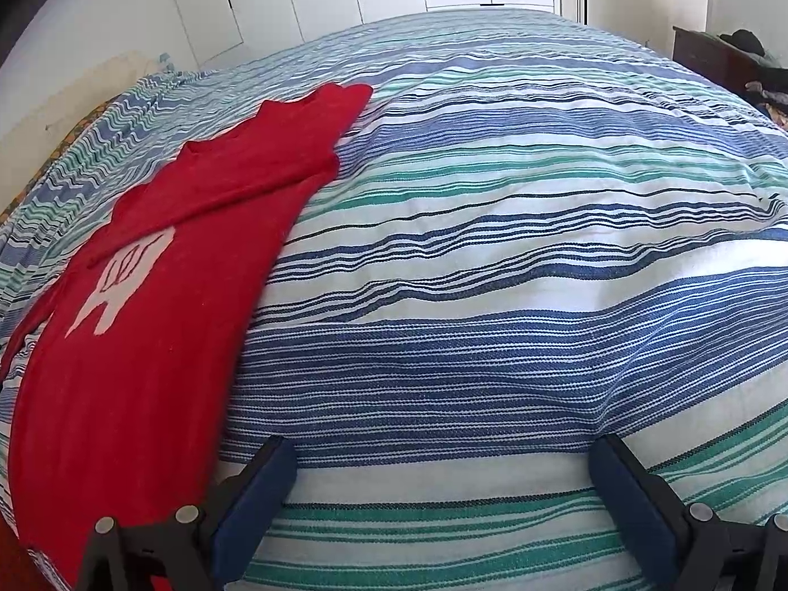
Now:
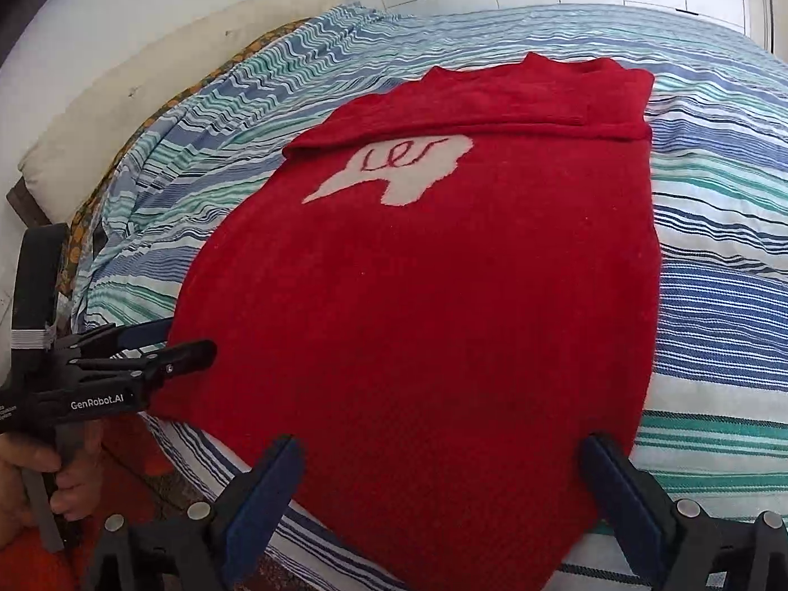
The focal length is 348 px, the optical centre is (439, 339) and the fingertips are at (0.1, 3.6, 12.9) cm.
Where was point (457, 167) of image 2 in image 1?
[150, 272]
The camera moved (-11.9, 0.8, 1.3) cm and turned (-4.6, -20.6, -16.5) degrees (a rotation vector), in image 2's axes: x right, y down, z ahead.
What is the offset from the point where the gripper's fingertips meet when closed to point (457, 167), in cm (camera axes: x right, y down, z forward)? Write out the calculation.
In image 1: (150, 272)
Lens distortion: too large to triangulate
Depth by eye ≈ 21.4 cm
Right of the camera ≈ 1.2 cm
Down from the camera ≈ -11.6 cm
From the fingertips = (right, down, depth) - fingertips = (1.2, -11.6, 21.4) - (0.1, 3.6, 12.9) = (1.1, -15.2, 8.5) cm
Between the fingers? no
